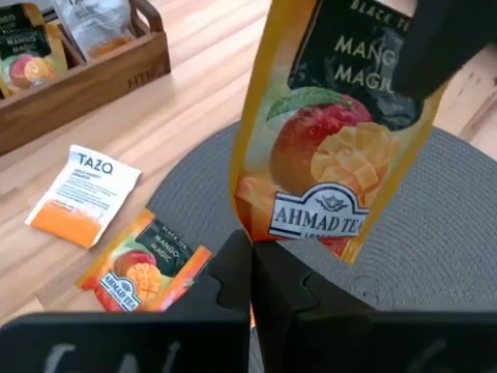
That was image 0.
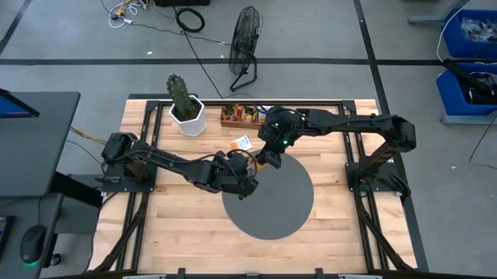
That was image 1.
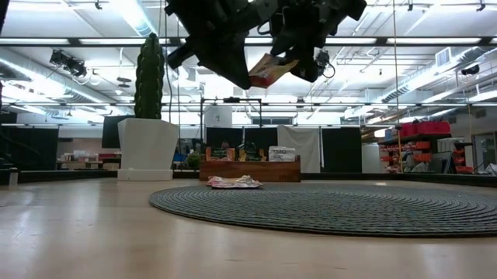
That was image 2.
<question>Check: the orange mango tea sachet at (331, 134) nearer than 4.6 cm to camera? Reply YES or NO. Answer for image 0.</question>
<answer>NO</answer>
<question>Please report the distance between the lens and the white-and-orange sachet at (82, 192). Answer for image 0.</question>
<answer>approx. 27.1 cm</answer>
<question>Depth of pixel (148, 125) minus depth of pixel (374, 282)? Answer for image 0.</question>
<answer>approx. 5.2 cm</answer>
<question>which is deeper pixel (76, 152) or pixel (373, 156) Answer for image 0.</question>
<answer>pixel (76, 152)</answer>
